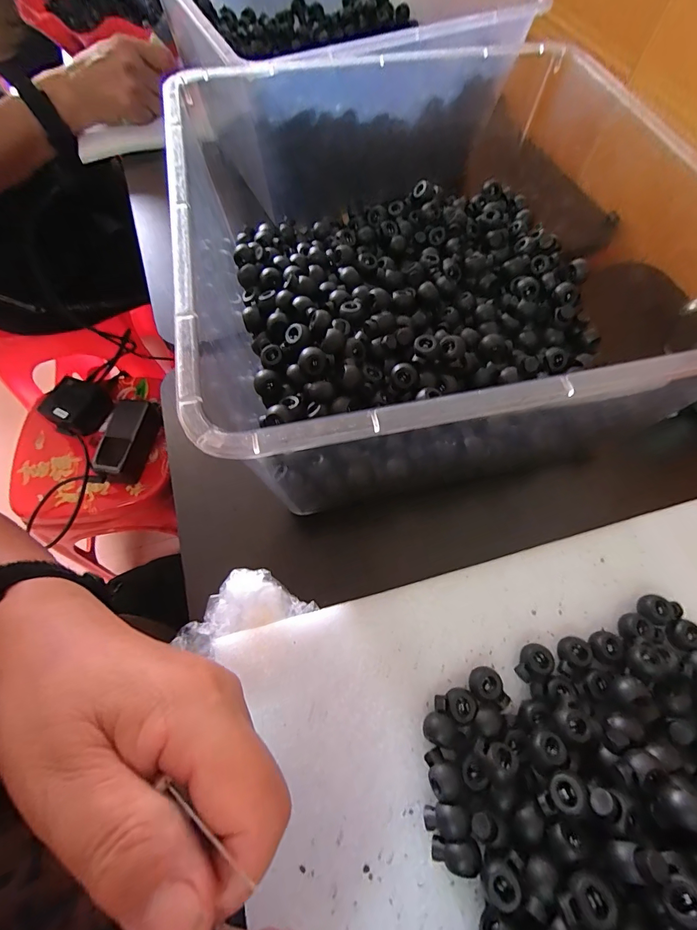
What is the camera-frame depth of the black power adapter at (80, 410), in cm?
66.2
